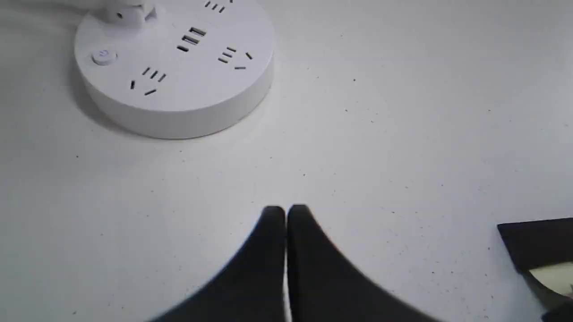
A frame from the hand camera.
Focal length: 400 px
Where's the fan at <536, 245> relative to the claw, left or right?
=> right
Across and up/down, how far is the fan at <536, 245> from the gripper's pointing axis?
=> 6.6 inches right, 3.5 inches down
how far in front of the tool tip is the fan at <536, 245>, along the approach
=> 4.7 inches
